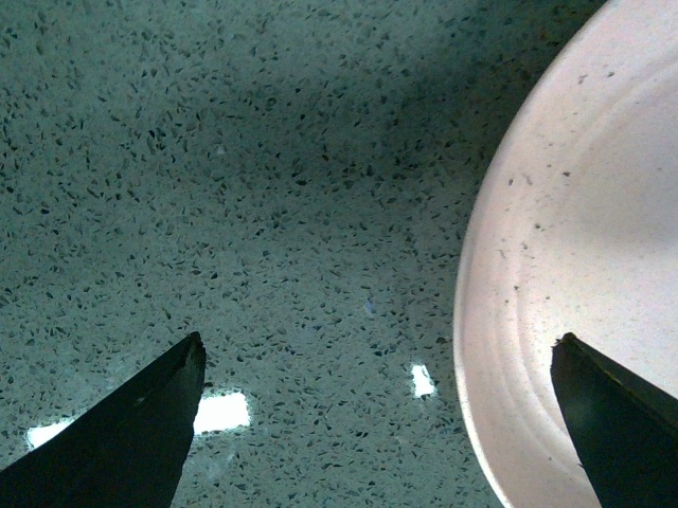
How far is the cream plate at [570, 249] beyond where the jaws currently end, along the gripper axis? about 1.8 in
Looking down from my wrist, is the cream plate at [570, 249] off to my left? no
